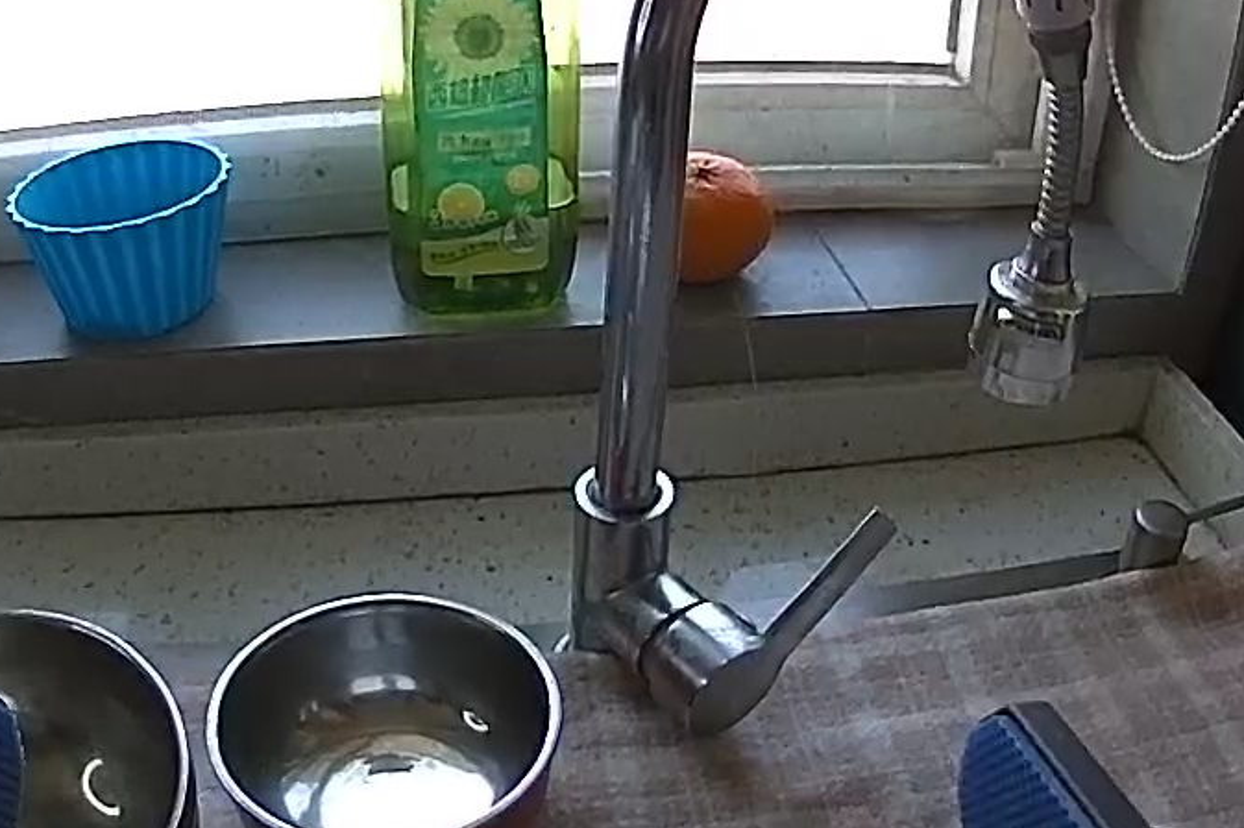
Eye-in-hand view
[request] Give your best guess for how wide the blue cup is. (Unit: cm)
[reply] 9.3cm
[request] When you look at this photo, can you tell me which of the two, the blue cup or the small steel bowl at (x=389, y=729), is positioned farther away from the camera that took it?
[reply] the blue cup
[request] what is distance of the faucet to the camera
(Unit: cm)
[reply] 38.9cm
